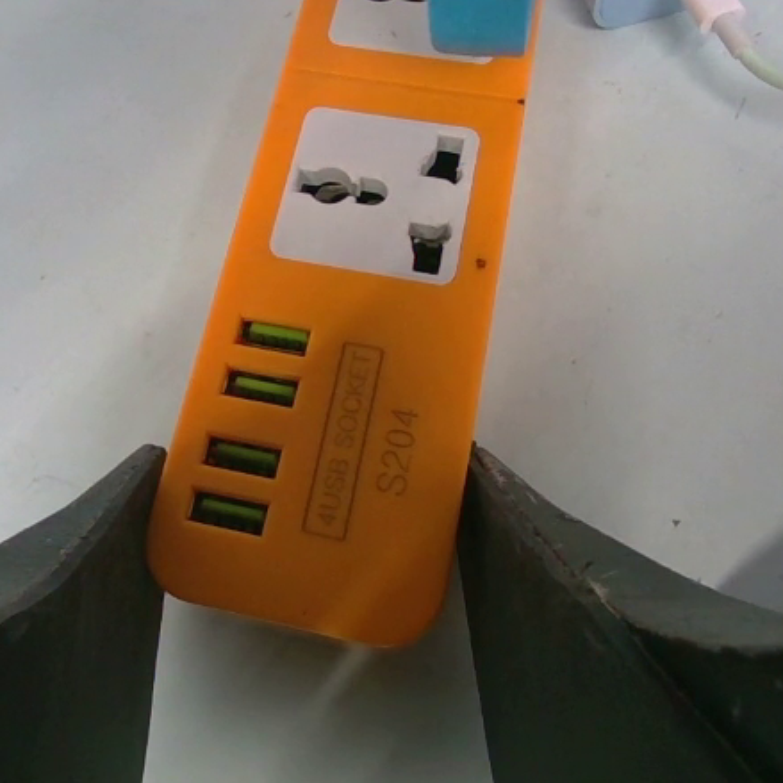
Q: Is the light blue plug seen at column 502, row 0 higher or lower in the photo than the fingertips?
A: Higher
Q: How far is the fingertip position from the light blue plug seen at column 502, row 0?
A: 9.2cm
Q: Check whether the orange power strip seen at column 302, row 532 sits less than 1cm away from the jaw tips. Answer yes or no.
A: No
